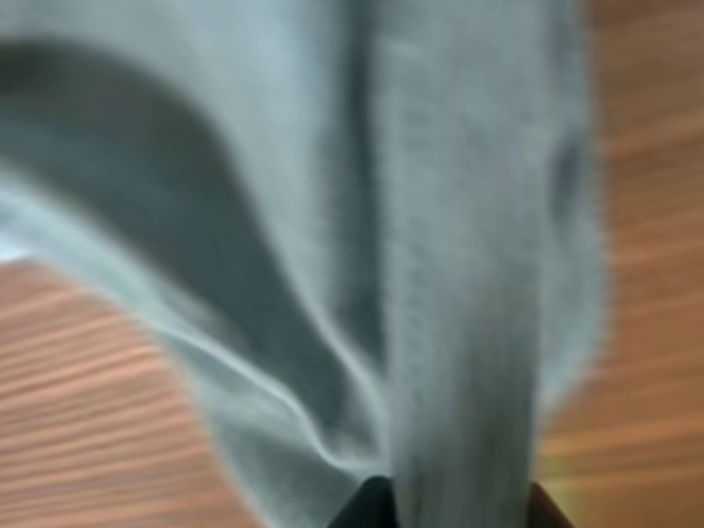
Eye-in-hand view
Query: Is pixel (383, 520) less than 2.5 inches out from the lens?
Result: no
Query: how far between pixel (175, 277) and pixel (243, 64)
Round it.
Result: 2 inches
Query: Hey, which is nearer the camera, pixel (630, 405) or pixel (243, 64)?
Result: pixel (243, 64)
